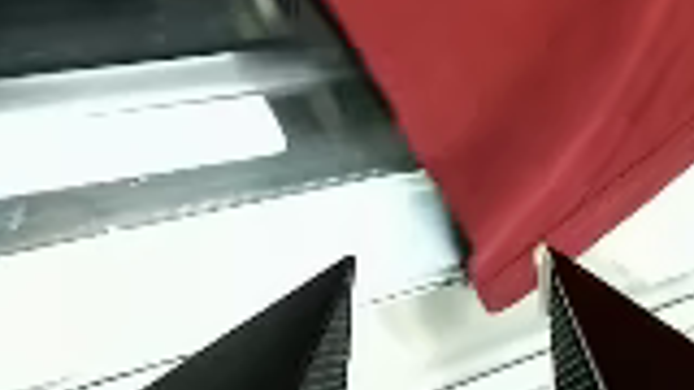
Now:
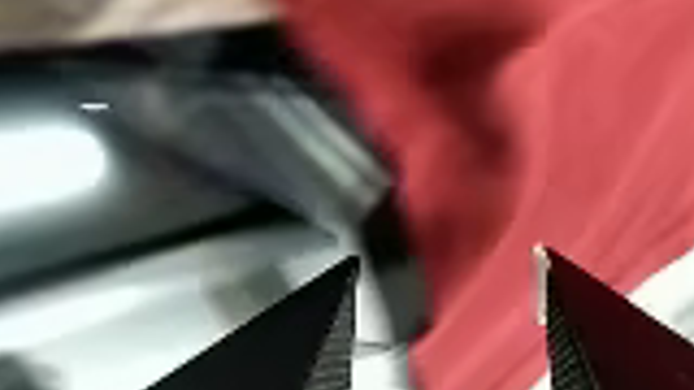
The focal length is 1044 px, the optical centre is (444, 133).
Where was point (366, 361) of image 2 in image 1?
[377, 192]
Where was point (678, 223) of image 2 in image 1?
out of view
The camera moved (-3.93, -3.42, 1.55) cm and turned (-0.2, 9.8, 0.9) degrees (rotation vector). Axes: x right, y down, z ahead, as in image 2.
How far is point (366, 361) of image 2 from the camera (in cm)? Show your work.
Match in image 1: (377, 192)
Lens distortion: small
Without the rotation = (377, 192) rotated by (0.2, -9.8, -0.9) degrees = (195, 192)
Parallax in x = 195 − 366 = -171 px
Pixels from centre = 195 − 444 = -249 px
Depth = (focal length × move right − pixels from centre × move ahead) / parallax = (1044 × (-3.93) − (-249) × 1.55) / (-171) = (-4102.92 − (-385.95)) / (-171) = -3716.97 / (-171) = 21.7 cm
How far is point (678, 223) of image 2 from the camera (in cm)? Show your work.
Match in image 1: out of view, so can't triangulate
Depth by eye ≈ 29.2 cm
